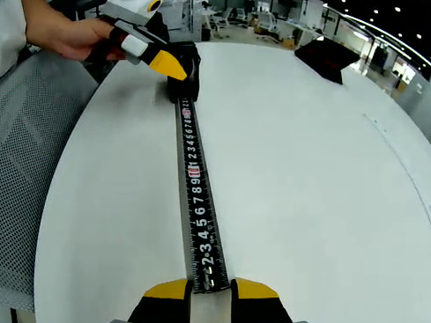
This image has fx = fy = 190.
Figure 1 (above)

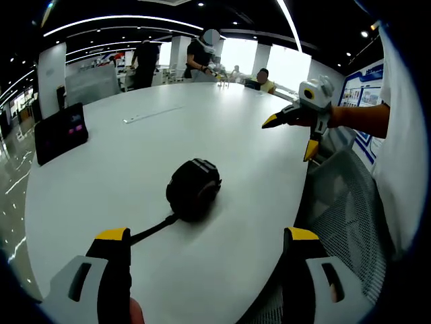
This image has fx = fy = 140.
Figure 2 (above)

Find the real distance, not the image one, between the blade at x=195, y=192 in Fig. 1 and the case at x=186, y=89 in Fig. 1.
About 16.2 centimetres apart.
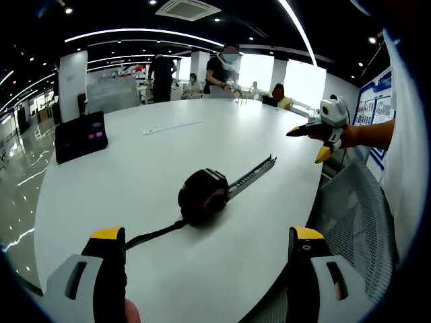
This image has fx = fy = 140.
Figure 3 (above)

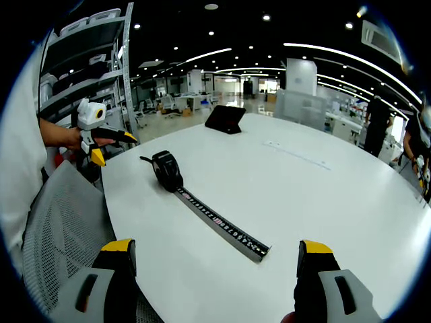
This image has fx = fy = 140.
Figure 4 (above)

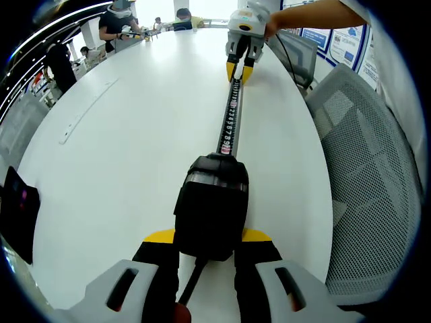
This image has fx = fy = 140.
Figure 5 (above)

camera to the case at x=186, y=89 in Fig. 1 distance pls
Around 25.1 centimetres.
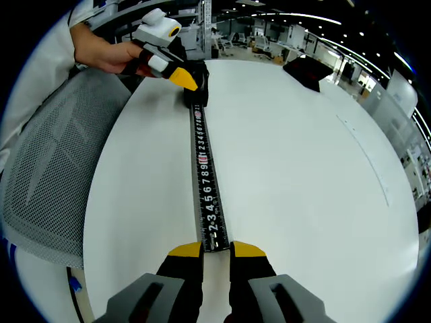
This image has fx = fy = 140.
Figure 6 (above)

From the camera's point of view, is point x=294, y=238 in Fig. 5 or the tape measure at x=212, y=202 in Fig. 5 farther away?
Point x=294, y=238 in Fig. 5 is farther.
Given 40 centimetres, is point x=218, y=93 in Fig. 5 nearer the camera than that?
yes
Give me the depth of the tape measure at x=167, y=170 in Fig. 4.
I'd say 30.3 centimetres.
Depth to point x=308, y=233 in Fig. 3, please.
I'd say 8.3 centimetres.
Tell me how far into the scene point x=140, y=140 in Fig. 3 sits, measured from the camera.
48.6 centimetres.
